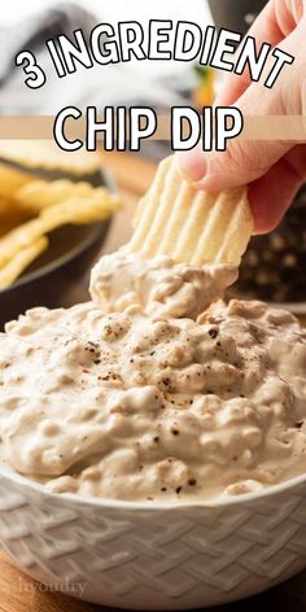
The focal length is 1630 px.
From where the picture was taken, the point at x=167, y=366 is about 54.2 centimeters away.
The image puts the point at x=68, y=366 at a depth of 54.6 centimeters.
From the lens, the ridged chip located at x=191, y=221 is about 61.4 centimeters away.
